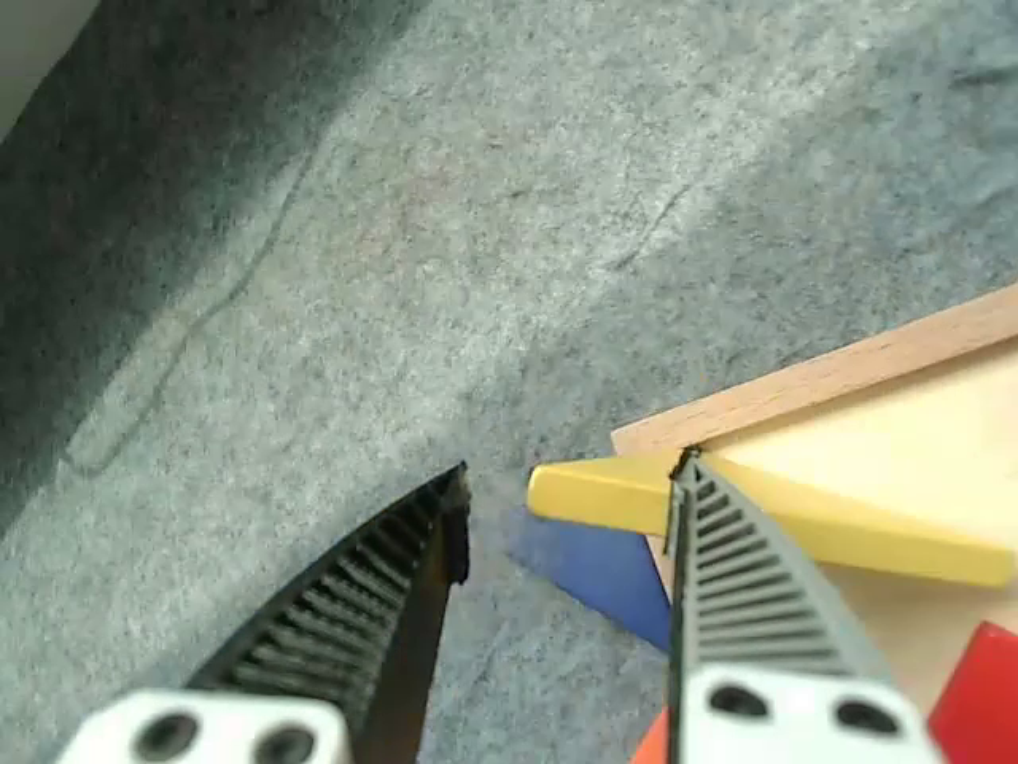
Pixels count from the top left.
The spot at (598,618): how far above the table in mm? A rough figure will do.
0 millimetres
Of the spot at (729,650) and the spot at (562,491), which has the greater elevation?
the spot at (729,650)
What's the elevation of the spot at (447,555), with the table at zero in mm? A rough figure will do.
76 millimetres
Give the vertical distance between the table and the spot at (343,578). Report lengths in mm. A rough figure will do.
100 millimetres
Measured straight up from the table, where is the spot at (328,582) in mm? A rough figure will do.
102 millimetres
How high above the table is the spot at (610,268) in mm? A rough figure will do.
0 millimetres
